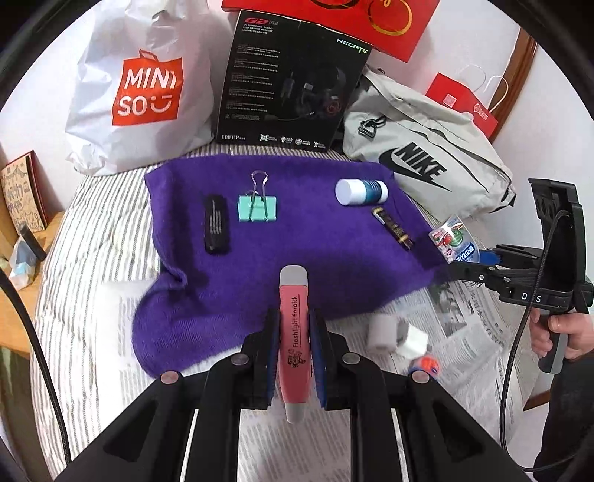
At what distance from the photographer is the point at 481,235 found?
43.9 centimetres

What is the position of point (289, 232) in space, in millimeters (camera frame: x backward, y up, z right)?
(-253, 28, -5)

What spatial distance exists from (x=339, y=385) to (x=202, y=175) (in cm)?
26.2

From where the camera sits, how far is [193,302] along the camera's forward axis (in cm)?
17.0

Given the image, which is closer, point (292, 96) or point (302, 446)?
point (302, 446)

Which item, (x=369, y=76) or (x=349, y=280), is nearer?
(x=349, y=280)

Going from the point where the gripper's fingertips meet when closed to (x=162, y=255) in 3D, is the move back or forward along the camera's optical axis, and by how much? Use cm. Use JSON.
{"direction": "forward", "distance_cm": 2.9}

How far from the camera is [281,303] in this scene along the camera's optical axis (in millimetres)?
122

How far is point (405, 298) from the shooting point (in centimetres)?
24.8

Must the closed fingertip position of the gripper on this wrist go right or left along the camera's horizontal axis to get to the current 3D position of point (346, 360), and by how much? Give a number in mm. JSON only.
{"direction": "right", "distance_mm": 19}

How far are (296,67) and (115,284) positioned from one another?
36.3 centimetres

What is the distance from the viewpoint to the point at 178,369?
143 millimetres

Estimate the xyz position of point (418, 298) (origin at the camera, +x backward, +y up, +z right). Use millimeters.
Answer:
(-254, -51, 158)

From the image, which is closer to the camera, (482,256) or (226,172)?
(482,256)

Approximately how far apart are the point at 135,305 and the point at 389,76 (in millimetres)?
588

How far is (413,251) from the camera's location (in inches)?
11.57

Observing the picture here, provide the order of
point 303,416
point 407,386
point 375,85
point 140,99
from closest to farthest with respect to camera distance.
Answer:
point 407,386, point 303,416, point 140,99, point 375,85

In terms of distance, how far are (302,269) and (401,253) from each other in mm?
207

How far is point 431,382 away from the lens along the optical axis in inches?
2.27

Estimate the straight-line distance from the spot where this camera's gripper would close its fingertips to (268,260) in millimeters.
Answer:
103

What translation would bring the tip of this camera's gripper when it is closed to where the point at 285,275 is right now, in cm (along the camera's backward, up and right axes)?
(0.0, 2.5, -0.5)

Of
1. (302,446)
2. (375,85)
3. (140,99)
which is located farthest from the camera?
(375,85)

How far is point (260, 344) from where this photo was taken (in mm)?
84

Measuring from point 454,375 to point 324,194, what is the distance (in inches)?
11.73

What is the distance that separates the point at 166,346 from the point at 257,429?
0.302 feet

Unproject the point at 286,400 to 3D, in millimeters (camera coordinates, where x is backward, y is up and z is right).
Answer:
(-98, -72, -4)

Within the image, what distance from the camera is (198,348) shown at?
0.145 metres
